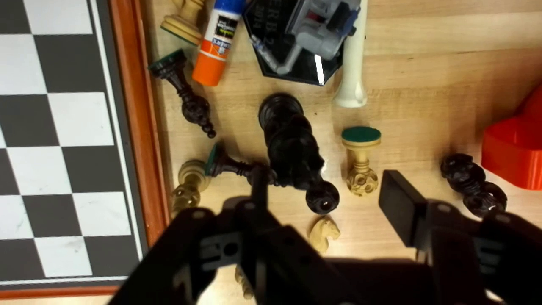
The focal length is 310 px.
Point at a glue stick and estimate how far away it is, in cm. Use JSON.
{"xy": [218, 47], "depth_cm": 21.5}
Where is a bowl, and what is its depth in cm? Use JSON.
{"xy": [512, 157], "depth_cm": 21.4}
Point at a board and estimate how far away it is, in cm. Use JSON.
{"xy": [139, 127], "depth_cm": 23.2}
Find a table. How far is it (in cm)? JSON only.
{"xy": [423, 106], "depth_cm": 25.6}
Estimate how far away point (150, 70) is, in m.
0.214
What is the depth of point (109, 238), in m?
0.259
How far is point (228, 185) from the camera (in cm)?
27.0
